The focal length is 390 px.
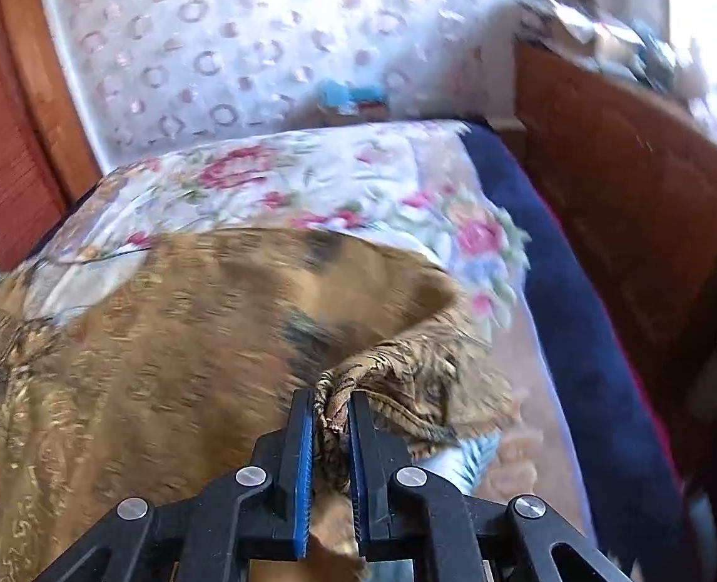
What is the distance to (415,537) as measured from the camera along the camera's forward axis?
0.062 m

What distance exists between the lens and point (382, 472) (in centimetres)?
7.9

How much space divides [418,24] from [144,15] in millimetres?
1367

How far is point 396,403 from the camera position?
0.127 meters

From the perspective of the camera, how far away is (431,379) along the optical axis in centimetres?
13.3

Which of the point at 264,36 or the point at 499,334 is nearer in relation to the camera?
the point at 499,334

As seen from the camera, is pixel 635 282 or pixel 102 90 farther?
pixel 102 90

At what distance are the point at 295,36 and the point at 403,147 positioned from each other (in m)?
1.015

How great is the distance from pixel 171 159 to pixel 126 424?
136.5 centimetres

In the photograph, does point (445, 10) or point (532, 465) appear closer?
point (532, 465)

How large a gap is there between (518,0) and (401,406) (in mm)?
2082

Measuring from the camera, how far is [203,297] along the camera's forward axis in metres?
0.251

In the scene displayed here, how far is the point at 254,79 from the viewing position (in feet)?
5.519

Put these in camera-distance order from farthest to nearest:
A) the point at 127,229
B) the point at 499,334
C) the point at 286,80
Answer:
the point at 286,80 > the point at 127,229 > the point at 499,334

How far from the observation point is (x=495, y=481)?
385 millimetres

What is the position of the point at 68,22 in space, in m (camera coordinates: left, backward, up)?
(1.523, -1.228, 1.491)

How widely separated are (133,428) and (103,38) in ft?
7.282

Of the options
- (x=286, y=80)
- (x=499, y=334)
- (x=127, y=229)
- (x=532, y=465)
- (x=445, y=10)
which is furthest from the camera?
(x=286, y=80)

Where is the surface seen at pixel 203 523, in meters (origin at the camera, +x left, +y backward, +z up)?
(0.029, -0.059, -0.044)

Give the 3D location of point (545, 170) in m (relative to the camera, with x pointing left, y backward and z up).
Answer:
(-0.877, -1.585, 0.564)

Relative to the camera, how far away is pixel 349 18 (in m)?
1.502

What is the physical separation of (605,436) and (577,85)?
1.329 metres

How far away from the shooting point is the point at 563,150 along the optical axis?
138.7cm
